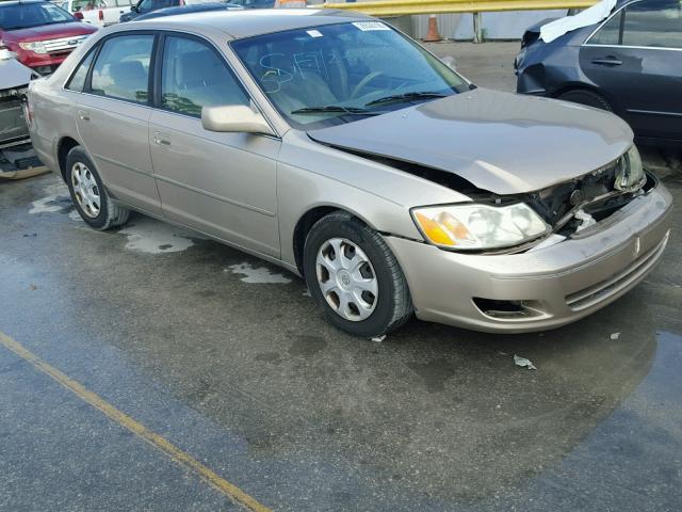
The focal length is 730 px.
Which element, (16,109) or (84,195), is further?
(16,109)

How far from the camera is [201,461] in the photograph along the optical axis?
3027 mm

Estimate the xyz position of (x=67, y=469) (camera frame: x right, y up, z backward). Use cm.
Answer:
(-114, -89, -305)

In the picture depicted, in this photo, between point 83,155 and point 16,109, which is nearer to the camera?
point 83,155

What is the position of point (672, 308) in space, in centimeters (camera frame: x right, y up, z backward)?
(181, -29, -400)

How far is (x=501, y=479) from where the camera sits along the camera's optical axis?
9.18 ft

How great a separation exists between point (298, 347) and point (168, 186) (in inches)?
62.2

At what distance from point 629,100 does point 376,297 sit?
3686 millimetres

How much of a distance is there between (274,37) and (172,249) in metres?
1.86

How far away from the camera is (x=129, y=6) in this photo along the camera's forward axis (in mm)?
20328

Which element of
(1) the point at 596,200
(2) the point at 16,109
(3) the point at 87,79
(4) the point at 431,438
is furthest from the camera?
(2) the point at 16,109

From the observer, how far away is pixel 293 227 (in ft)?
13.1

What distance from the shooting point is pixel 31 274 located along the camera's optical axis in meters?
5.18

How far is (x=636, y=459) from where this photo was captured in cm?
286

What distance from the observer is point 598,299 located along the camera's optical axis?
352 cm

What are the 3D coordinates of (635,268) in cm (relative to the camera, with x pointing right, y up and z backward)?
(150, -6, -373)

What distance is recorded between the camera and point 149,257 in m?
5.38

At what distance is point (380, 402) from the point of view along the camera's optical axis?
3363 mm

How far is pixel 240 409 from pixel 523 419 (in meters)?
1.27

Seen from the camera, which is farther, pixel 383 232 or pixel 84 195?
pixel 84 195

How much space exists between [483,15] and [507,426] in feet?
42.7

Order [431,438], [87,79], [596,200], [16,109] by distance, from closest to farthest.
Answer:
1. [431,438]
2. [596,200]
3. [87,79]
4. [16,109]

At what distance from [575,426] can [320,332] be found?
1508 mm
